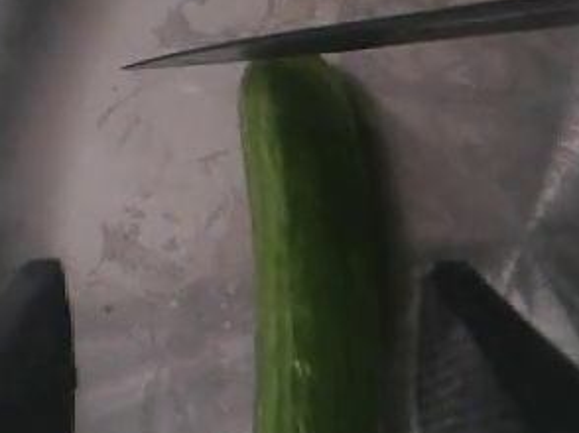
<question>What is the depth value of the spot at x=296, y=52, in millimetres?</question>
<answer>Close to 204 mm.</answer>
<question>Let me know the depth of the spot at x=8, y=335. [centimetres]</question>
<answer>Maybe 9.6 cm.</answer>
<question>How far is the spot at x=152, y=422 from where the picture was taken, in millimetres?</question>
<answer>The depth is 217 mm.</answer>
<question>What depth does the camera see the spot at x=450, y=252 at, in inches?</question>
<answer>7.6 in or so.</answer>
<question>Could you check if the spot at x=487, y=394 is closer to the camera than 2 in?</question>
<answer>no</answer>
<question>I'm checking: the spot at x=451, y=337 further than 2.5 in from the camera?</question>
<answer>yes</answer>
